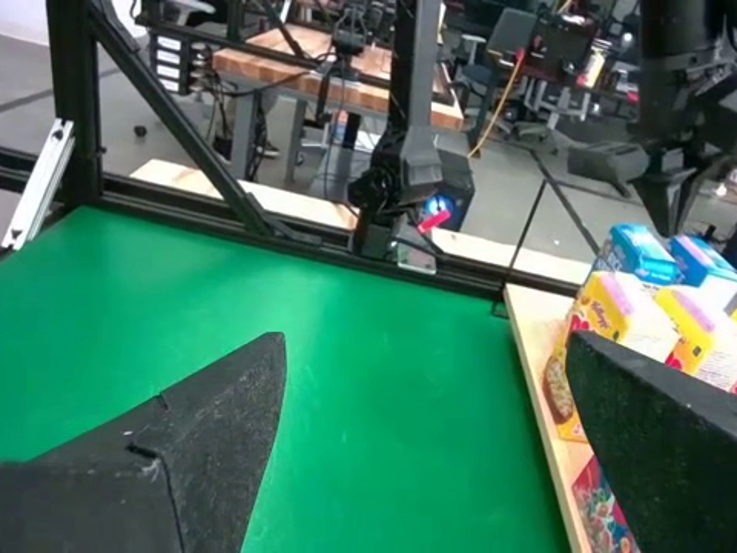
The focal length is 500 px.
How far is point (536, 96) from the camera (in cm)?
376.4
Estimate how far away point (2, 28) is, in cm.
349.6
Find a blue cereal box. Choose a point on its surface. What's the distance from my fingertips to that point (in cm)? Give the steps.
Where the fingertips would meet: at (440, 356), depth ≈ 10.9 cm
Blue cereal box: at (707, 271), depth ≈ 45.9 cm
Forward = object depth - fingertip depth = 45.9 - 10.9 = 35.0 cm
Right of the fingertips ≈ 28.2 cm
Down from the fingertips ≈ -1.9 cm
Total distance = √(forward² + right² + down²) = √(35.0² + 28.2² + (-1.9)²) = 45.0 cm
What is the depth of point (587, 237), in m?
2.88
